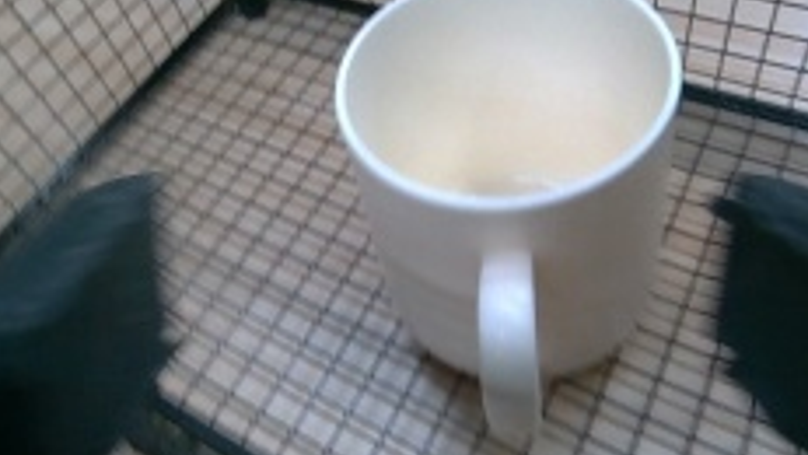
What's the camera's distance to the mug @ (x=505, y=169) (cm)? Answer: It's roughly 25.8 centimeters from the lens.
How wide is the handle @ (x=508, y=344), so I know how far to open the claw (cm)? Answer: Somewhere near 1.1 centimeters.
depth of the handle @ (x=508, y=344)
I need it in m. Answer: 0.153 meters from the camera.
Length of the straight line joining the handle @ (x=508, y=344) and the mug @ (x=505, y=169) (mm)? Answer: 113 millimeters or so.
